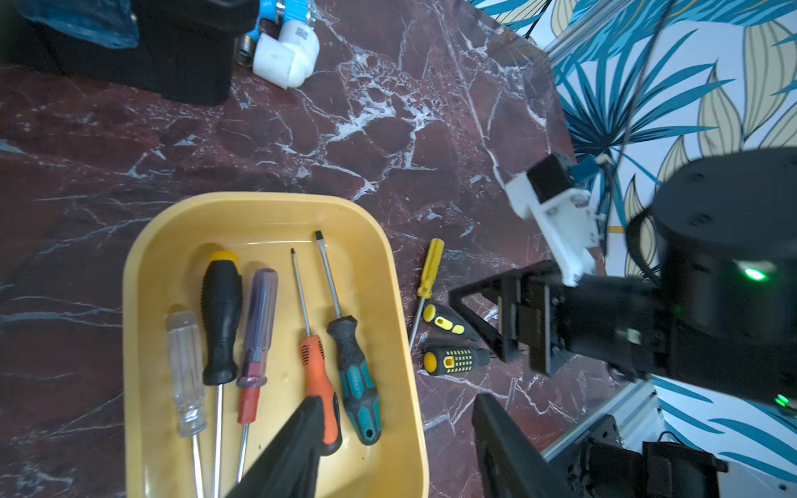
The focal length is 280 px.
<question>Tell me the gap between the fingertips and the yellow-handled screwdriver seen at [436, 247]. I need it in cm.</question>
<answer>Estimated at 24.3 centimetres.</answer>
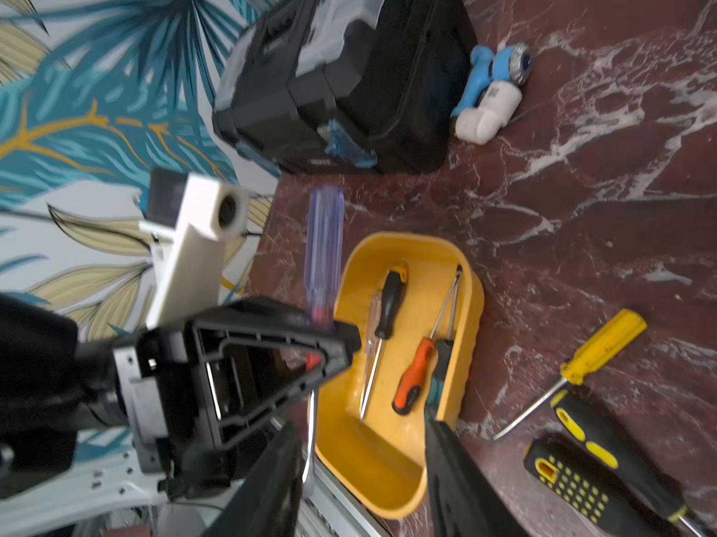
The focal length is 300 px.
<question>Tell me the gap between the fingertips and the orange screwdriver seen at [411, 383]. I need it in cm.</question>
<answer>Estimated at 24.3 centimetres.</answer>
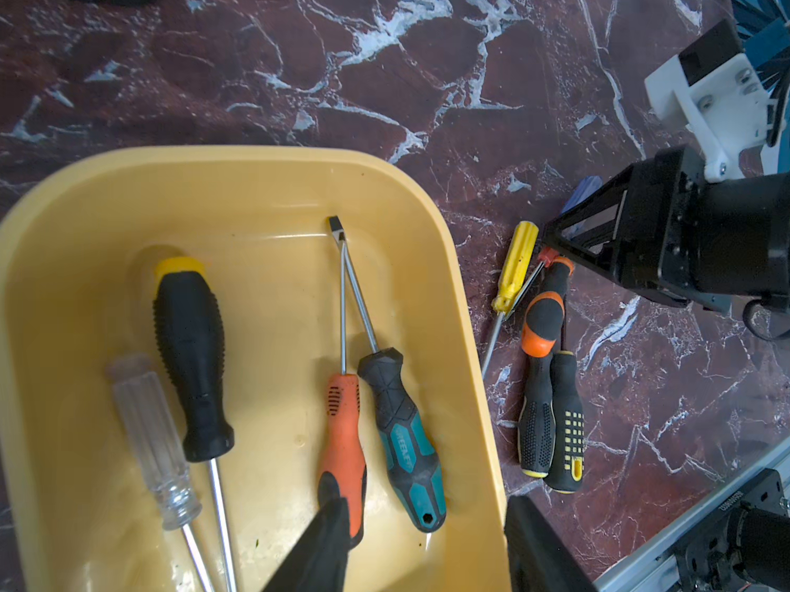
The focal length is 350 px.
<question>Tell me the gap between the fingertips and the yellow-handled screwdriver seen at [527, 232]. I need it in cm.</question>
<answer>Estimated at 21.1 centimetres.</answer>
